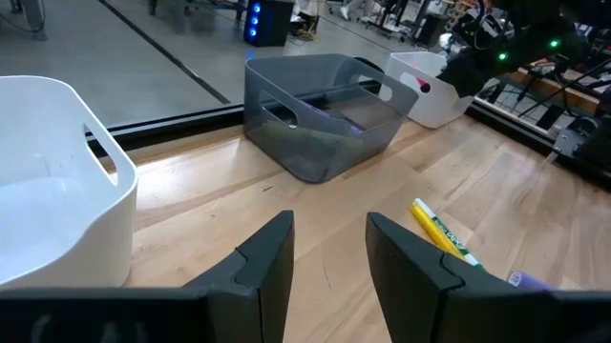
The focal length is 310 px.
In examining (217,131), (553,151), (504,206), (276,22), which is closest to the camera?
(217,131)

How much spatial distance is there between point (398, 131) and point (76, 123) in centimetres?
41.7

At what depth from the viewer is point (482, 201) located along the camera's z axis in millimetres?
390

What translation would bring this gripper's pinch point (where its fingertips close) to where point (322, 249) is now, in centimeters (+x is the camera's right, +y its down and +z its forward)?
(0.2, 4.5, 15.3)

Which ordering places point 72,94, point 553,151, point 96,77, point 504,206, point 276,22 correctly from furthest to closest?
1. point 276,22
2. point 96,77
3. point 553,151
4. point 504,206
5. point 72,94

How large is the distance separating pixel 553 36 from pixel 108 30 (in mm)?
3467

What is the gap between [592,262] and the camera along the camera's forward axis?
1.141 feet

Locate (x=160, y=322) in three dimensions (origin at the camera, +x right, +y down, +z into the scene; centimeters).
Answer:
(-1.7, 1.7, 3.5)

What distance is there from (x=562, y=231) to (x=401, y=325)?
1.402ft

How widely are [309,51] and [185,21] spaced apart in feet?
5.22

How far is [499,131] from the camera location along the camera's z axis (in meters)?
0.62

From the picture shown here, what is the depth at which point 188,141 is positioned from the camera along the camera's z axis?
334 millimetres

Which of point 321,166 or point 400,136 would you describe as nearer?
point 321,166

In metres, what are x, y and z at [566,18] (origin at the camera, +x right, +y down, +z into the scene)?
(0.346, -0.207, 0.408)

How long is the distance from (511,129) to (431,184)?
350 mm

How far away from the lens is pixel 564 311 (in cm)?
3.5

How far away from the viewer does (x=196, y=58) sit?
9.259 ft

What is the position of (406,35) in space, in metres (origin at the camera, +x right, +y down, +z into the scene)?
(1.533, -2.149, 4.775)

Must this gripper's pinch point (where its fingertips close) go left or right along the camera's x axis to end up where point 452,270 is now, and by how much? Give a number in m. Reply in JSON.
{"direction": "right", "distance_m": 0.021}

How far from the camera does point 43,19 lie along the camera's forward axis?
8.009 feet

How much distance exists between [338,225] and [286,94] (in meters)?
0.13

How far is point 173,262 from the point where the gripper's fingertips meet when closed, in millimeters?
157

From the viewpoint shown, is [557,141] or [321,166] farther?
[557,141]

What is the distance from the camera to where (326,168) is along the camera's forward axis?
0.32m

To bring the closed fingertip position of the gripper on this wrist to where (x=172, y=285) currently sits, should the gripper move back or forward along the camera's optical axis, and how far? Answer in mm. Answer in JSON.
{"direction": "forward", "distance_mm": 95}

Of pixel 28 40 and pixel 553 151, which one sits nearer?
pixel 553 151

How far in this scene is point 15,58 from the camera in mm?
2054
